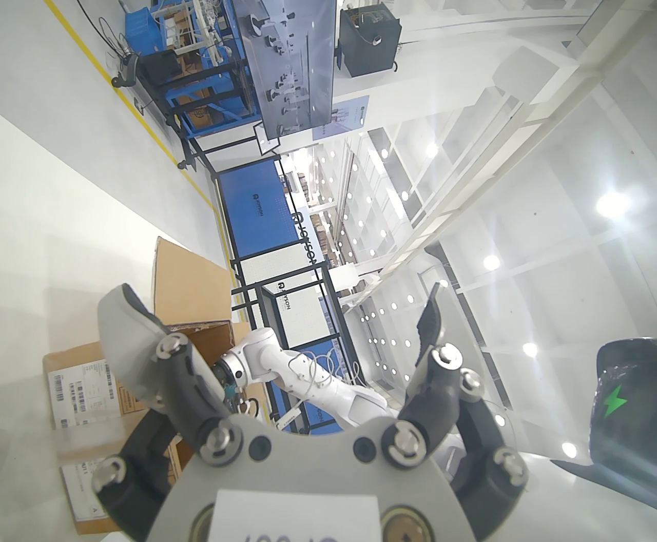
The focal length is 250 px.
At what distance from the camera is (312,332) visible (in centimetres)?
331.3

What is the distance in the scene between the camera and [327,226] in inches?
237.10

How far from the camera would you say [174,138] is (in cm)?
273.4

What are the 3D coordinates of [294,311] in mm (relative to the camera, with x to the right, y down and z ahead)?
(-264, 497, 3386)

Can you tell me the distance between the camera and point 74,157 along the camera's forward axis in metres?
1.185

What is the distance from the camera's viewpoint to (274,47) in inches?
80.36

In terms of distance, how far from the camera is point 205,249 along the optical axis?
2760 mm

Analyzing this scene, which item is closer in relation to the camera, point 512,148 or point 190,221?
point 190,221

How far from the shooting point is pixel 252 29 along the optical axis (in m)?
1.849

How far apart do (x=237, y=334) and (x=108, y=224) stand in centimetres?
36.9

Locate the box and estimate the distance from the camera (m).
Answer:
(190, 287), 0.414 m

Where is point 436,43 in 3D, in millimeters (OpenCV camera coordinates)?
(1847, -3493, 3442)

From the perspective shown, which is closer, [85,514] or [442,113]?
[85,514]

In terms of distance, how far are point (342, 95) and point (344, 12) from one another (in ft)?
3.011

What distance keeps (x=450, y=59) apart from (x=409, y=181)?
199.1cm

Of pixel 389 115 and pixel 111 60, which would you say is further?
pixel 389 115

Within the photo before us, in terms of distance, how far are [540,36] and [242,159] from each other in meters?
5.184

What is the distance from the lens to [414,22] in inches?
130.32
